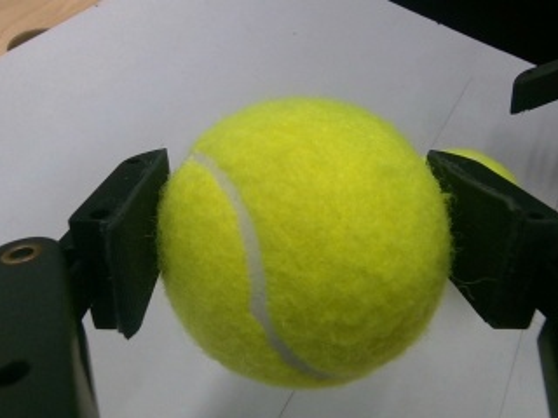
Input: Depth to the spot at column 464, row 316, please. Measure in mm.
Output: 215 mm.
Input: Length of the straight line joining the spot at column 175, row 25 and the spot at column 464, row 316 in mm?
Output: 311 mm.
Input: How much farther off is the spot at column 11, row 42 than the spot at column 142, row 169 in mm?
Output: 224 mm.
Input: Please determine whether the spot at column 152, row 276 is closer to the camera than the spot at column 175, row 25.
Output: Yep.
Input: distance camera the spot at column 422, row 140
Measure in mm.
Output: 286 mm.
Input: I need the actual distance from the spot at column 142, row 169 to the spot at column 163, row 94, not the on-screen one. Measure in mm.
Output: 204 mm.
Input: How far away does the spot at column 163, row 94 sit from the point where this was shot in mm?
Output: 275 mm.
